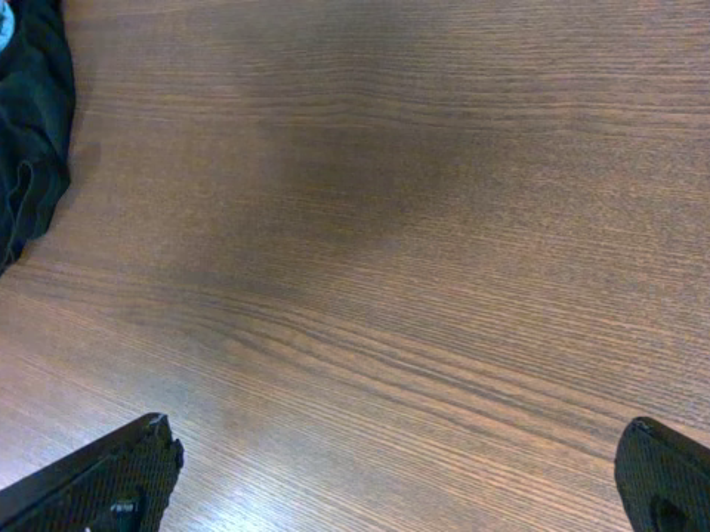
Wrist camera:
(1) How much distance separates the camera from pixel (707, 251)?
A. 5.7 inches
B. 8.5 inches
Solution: B. 8.5 inches
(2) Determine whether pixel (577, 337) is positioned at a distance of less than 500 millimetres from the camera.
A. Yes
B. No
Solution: A. Yes
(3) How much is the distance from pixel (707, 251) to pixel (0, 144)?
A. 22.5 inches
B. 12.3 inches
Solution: A. 22.5 inches
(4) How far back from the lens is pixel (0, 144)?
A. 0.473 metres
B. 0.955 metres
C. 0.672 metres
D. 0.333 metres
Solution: A. 0.473 metres
